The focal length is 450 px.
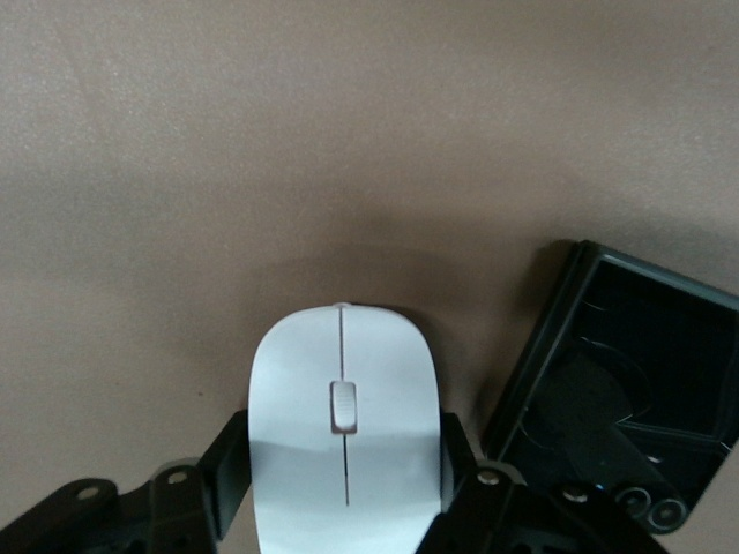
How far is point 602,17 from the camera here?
0.407ft

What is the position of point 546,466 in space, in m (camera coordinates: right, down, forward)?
(0.055, 0.059, 0.142)

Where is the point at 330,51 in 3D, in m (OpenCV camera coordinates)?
(-0.012, -0.064, 0.123)

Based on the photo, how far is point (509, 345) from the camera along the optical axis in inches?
5.69

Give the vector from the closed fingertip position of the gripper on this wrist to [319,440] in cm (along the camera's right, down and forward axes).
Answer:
(-0.6, -1.5, -3.2)

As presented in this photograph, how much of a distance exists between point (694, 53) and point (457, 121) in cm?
7.0

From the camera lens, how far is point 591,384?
0.445 ft

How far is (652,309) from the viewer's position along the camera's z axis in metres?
0.131

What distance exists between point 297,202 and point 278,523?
0.096 metres

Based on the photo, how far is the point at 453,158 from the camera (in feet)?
0.429

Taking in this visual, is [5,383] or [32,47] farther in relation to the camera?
[5,383]

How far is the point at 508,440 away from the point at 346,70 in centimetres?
12.0

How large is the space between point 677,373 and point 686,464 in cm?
3.4

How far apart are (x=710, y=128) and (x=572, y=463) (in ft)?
0.362

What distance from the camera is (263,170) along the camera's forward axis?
0.425 feet

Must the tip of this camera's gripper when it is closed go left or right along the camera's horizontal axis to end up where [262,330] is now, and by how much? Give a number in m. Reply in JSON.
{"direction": "left", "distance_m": 0.024}

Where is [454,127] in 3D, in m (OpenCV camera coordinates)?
(0.023, -0.045, 0.129)

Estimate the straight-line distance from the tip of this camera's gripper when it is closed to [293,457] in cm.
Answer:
3.6

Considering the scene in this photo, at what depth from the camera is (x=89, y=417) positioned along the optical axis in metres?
0.145

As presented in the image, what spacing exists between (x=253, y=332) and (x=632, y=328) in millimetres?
115

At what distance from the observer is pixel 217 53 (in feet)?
0.401

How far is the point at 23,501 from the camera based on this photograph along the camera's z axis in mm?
151
